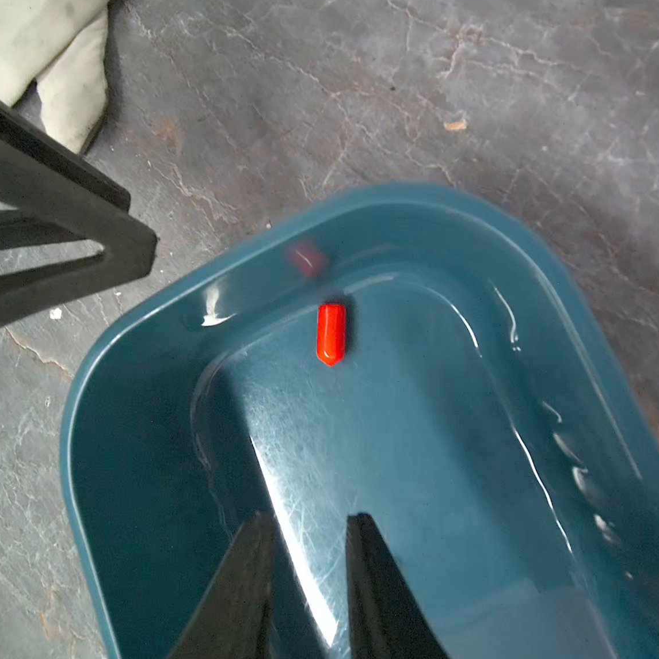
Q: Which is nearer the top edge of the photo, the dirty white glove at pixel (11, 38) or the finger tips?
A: the dirty white glove at pixel (11, 38)
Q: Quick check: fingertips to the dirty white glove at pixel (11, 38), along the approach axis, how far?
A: approx. 19.0 cm
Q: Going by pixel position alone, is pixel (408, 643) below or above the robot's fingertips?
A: below
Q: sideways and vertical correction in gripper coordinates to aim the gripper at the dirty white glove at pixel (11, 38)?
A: 16.5 cm left; 12.5 cm up
